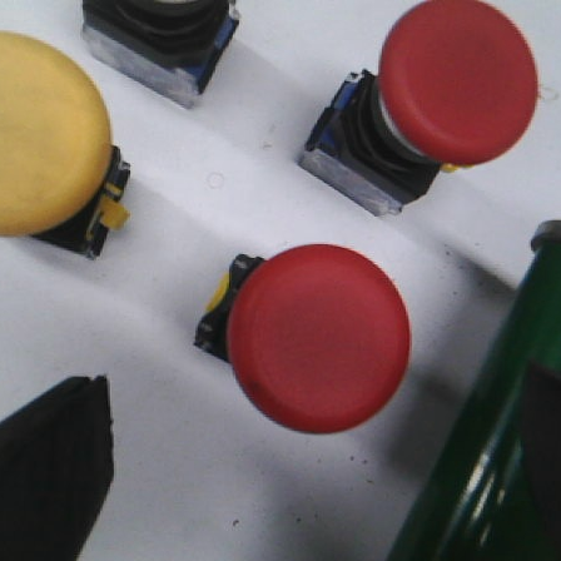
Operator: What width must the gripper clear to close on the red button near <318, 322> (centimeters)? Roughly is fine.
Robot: 4
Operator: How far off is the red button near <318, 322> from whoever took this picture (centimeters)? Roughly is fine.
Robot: 12
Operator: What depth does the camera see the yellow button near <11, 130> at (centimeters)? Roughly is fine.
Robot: 11
